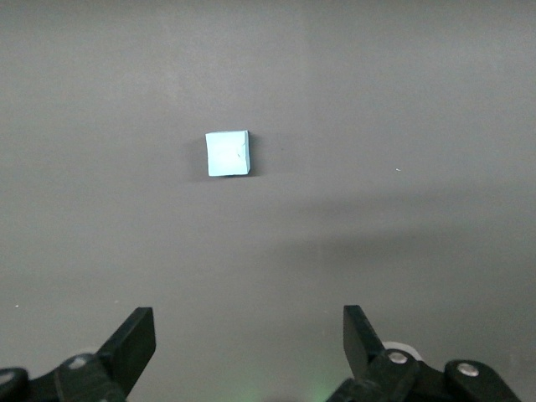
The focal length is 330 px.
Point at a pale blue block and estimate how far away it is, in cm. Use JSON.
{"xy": [228, 146], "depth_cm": 47.5}
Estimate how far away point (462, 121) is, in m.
0.515
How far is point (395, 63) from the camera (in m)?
0.495
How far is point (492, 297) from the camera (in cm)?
59.0
